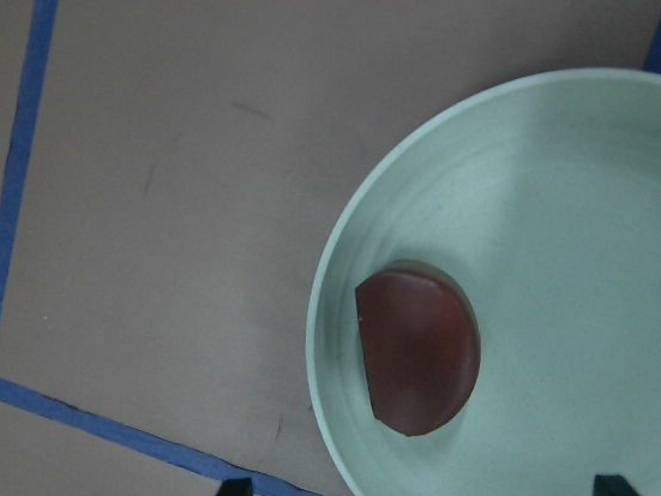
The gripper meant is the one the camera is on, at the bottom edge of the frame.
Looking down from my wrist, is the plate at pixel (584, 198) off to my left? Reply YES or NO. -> NO
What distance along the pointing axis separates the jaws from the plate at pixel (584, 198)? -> around 6.1 cm
